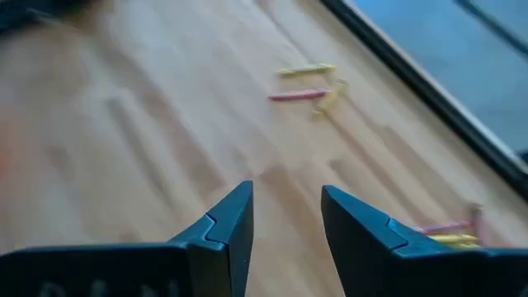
In the wrist view, the vertical jog that puts the tool tip in line with the yellow crayon at pixel column 318, row 68 is 2.5 centimetres up.
Taken left-right from the claw, the yellow crayon at pixel column 318, row 68 is located 6.9 centimetres to the right.
The yellow crayon at pixel column 318, row 68 lies ahead of the gripper tips, along the gripper axis, by 36.2 centimetres.
